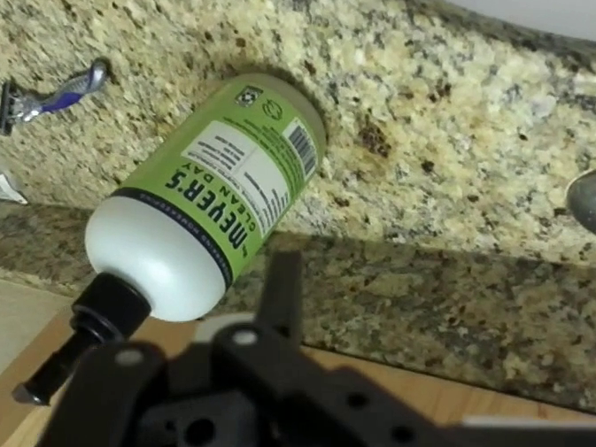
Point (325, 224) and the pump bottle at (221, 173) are 0.133 m apart.
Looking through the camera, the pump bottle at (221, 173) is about 0.295 m away.
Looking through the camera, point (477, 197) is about 0.327 m away.
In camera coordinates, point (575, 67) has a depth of 0.249 m.
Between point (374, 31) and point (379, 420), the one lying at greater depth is point (374, 31).
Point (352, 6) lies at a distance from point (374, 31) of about 0.014 m.
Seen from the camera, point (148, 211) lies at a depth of 0.279 m.
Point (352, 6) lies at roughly 0.282 m from the camera.
